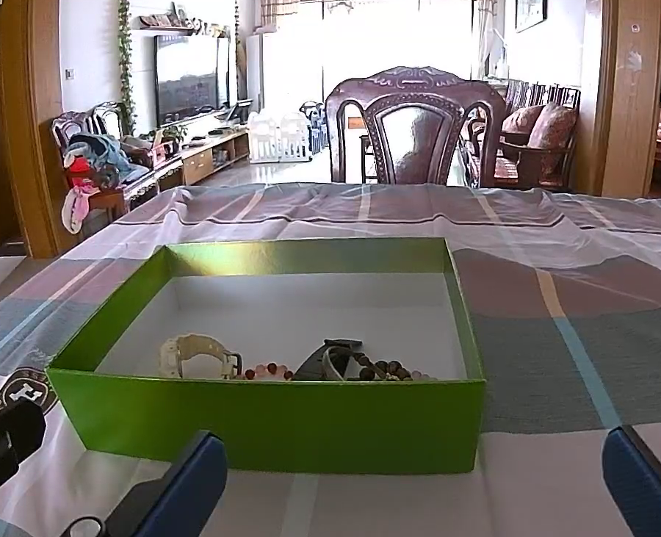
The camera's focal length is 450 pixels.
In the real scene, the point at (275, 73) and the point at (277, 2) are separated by 1.0 m, point to point.
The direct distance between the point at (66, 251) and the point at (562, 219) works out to 3.4 m.
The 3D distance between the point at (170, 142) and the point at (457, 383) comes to 4.1 m.
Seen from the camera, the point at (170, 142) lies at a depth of 3.8 m.
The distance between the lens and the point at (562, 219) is 0.6 m.
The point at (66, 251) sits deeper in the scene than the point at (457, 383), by 2.8 m.
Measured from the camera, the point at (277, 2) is 5.3 m away.
